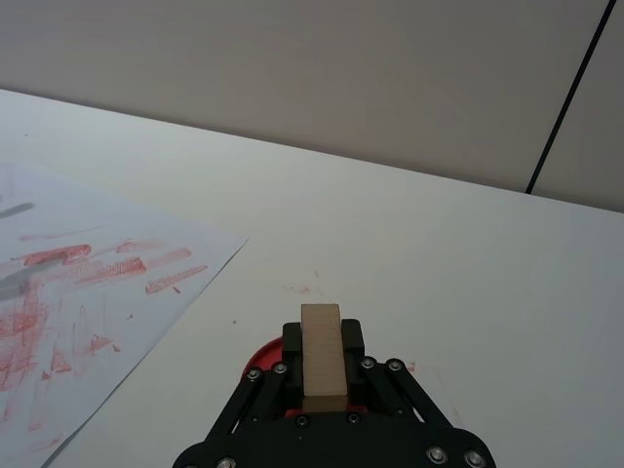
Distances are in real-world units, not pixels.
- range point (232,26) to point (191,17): 45 millimetres.
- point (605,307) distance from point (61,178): 451 millimetres.
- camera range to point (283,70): 378 millimetres.
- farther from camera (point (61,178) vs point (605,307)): Point (61,178).
